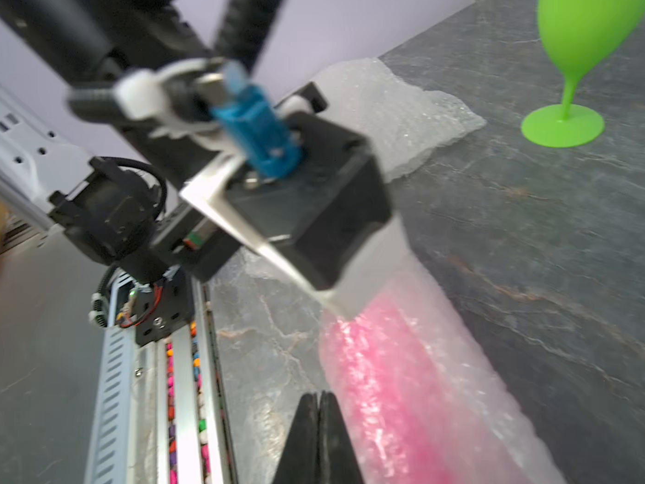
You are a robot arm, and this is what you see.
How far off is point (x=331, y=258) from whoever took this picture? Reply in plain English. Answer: Approximately 7.3 centimeters.
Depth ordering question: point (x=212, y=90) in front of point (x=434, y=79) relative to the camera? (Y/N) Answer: Y
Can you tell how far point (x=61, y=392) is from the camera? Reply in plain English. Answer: It's about 33.9 centimeters away.
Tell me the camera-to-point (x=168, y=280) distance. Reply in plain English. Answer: I'd say 38.3 centimeters.
